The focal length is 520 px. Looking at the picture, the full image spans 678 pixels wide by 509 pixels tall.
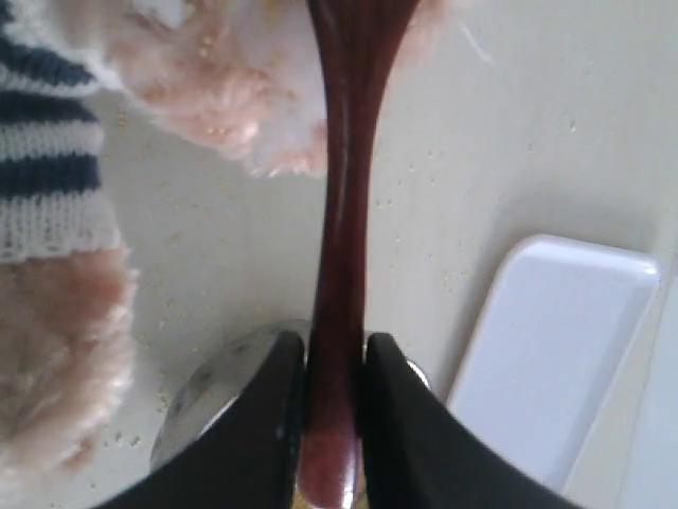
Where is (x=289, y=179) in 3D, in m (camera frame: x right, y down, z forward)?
(-0.022, -0.025, 0.248)

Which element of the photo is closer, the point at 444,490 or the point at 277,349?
the point at 444,490

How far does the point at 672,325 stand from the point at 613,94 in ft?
0.813

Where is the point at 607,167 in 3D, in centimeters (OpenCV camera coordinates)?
(19.1, -4.7, 37.2)

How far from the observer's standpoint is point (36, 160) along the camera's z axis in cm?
10.9

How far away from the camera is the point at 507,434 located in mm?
422

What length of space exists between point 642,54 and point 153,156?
1.059 ft

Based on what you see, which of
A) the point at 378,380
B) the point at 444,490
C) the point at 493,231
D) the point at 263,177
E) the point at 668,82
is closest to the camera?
the point at 444,490

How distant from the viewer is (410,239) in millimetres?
300

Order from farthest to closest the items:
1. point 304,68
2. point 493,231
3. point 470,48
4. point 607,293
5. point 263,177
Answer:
1. point 607,293
2. point 493,231
3. point 470,48
4. point 263,177
5. point 304,68

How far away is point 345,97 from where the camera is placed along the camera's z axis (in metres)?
0.098

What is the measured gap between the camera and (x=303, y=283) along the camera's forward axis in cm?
27.2

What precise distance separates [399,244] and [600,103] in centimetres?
17.2

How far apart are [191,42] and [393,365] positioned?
0.078 meters

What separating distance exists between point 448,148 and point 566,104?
0.312ft

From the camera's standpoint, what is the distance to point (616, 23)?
0.328 metres

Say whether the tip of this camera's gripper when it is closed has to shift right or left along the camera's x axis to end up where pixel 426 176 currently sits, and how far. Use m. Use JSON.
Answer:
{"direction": "right", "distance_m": 0.050}

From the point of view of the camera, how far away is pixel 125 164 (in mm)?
211

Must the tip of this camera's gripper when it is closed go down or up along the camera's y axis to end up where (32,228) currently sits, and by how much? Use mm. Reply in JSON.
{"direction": "up", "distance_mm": 33}

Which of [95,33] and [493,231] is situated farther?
[493,231]

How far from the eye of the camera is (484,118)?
0.979 ft

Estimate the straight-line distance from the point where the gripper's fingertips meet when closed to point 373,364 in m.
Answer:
0.022

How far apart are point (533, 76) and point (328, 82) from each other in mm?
246

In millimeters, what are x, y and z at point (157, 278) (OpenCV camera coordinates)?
(-79, 20, 232)

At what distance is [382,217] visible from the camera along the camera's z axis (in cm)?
28.4

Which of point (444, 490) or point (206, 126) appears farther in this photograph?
point (206, 126)

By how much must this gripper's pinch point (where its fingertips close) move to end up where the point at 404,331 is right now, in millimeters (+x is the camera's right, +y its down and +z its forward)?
(42, 29, 202)
